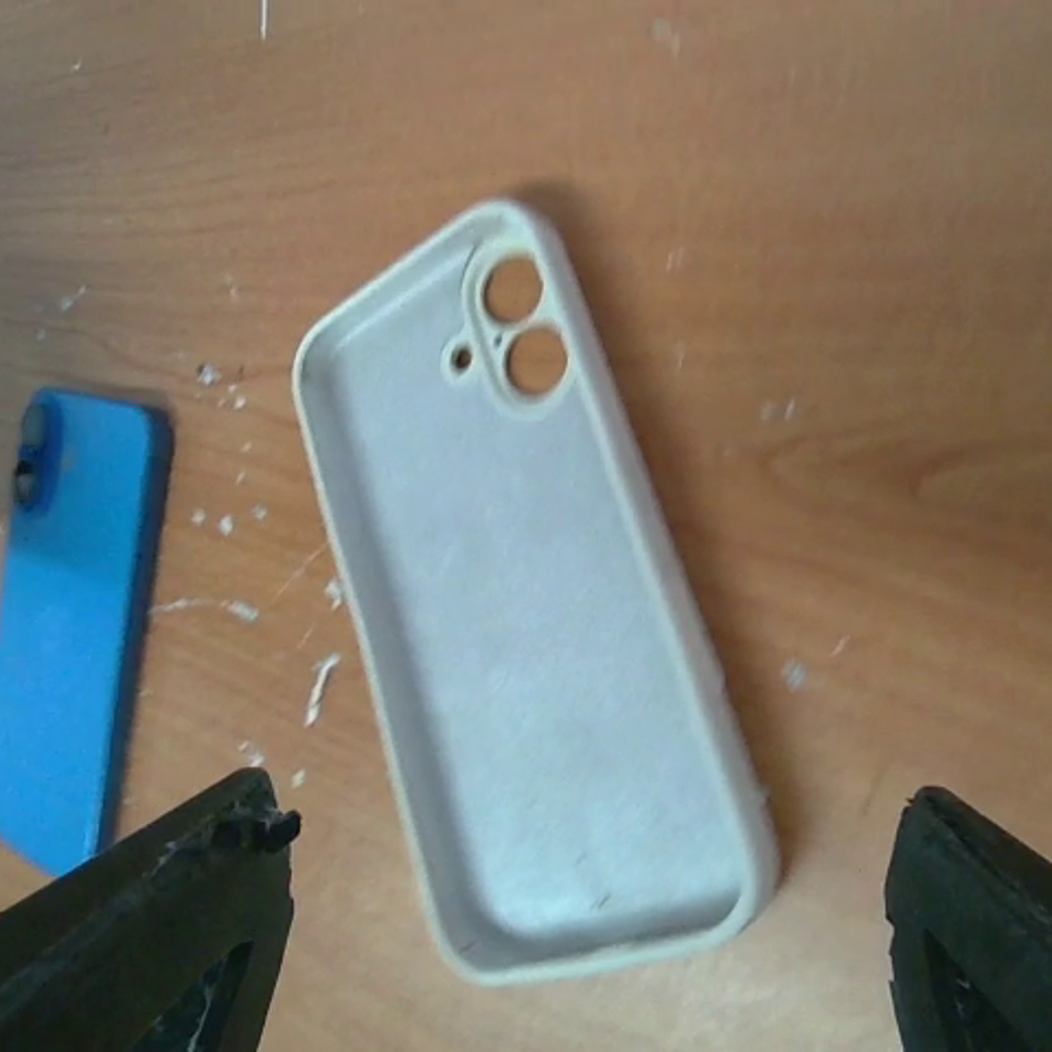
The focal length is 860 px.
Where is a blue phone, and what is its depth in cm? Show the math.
Pixel: (95, 454)
Edges: (32, 859), (102, 400)
Size in pixels = sqrt((102 - 32)**2 + (859 - 400)**2) = 464 px
Real size ~ 14.7 cm
Depth = focal length * real size / size in pixels = 860 * 14.7 / 464 = 27.2 cm
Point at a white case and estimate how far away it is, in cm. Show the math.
Pixel: (584, 809)
Edges: (430, 240), (624, 962)
Size in pixels = sqrt((624 - 430)**2 + (962 - 240)**2) = 748 px
Real size ~ 15.5 cm
Depth = focal length * real size / size in pixels = 860 * 15.5 / 748 = 17.8 cm
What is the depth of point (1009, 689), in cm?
13.5
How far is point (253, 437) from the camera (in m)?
0.23
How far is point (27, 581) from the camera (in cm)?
27.3
